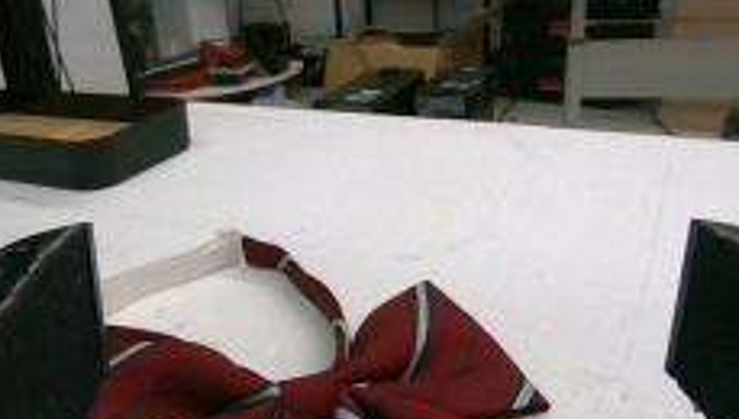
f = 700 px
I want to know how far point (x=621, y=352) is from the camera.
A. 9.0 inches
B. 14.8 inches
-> A. 9.0 inches
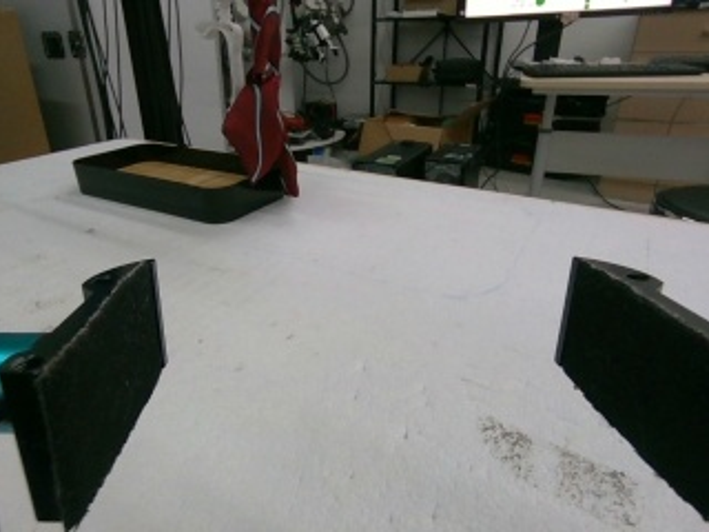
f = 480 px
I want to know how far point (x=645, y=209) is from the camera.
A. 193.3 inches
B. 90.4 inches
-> B. 90.4 inches
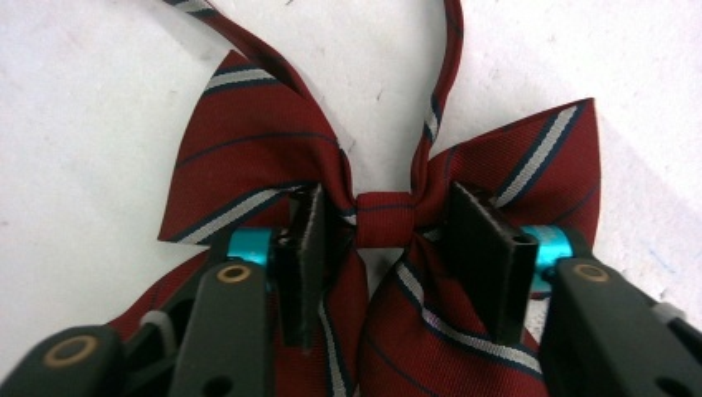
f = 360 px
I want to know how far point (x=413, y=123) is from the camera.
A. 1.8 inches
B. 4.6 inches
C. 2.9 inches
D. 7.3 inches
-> B. 4.6 inches
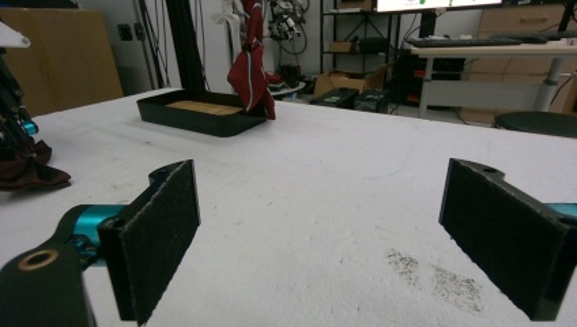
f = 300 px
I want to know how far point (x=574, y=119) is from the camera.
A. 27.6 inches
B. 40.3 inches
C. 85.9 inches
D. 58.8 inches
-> B. 40.3 inches
